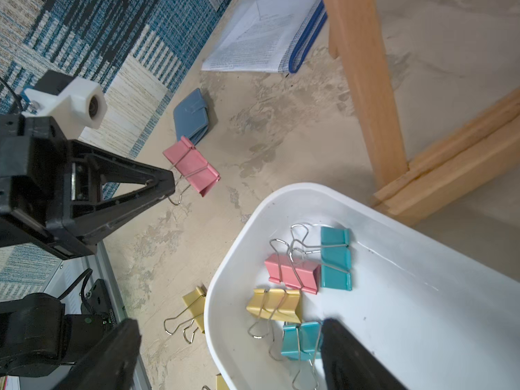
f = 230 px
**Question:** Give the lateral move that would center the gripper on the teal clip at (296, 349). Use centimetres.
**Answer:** 5.9 centimetres to the right, more or less.

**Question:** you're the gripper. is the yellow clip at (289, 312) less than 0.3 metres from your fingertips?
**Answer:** Yes.

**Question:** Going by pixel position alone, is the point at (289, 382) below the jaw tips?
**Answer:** Yes.

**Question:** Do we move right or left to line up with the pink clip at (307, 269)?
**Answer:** For the pink clip at (307, 269), it's right.

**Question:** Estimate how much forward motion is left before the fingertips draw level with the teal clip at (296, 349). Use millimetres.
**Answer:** It's 68 millimetres.

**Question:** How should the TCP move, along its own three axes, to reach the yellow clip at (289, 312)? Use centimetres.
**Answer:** Go 5.5 centimetres to the right, 9.4 centimetres down and 8.8 centimetres forward.

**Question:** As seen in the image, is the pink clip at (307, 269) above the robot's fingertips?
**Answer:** Yes.

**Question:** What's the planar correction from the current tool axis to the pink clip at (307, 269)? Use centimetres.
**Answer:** To line the gripper up with the pink clip at (307, 269) in its own frame, it should move 7.2 centimetres to the right and 6.2 centimetres down.

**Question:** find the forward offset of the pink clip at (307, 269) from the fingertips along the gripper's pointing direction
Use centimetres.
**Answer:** Estimated 10.7 centimetres.

